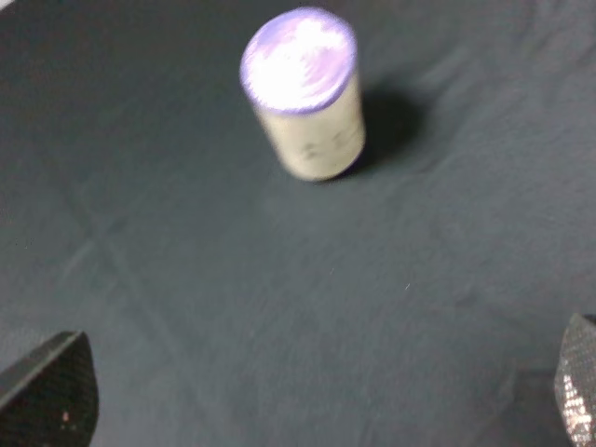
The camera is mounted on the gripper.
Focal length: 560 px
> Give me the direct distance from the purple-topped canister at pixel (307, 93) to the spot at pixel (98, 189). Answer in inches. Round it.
Around 9 in.
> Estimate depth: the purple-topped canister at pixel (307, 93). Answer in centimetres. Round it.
Roughly 32 cm.
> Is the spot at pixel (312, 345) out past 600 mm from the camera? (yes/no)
No
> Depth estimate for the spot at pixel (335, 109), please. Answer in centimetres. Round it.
33 cm, roughly.
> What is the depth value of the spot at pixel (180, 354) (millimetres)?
The depth is 405 mm.
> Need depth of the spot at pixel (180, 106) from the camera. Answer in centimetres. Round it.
That's 47 cm.
